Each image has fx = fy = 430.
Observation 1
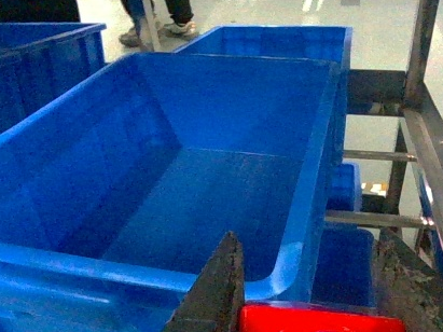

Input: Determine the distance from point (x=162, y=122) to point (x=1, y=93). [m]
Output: Approximately 0.315 meters
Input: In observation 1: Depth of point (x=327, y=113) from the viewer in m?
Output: Approximately 0.460 meters
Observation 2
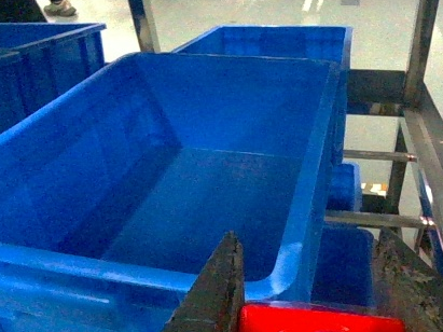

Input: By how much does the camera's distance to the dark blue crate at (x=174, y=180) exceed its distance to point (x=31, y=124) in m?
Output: Approximately 0.184 meters
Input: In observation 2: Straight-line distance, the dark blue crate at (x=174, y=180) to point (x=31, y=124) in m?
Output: Approximately 0.235 meters
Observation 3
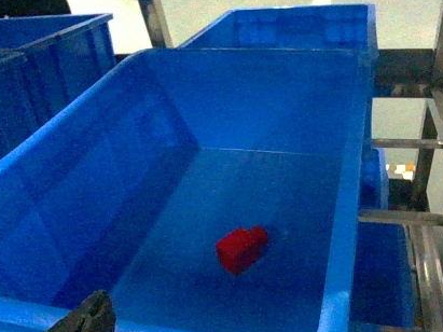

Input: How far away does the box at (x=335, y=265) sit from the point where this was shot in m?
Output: Approximately 0.254 meters
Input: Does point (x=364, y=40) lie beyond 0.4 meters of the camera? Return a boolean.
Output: True
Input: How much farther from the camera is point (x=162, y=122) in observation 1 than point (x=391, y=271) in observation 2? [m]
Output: 0.643 meters
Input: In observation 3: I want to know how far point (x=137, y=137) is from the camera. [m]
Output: Approximately 0.626 meters
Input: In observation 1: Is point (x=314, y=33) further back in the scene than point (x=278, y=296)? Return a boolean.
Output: True
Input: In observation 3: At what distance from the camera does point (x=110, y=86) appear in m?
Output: Approximately 0.555 meters
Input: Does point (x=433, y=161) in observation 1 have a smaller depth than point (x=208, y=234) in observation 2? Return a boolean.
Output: False
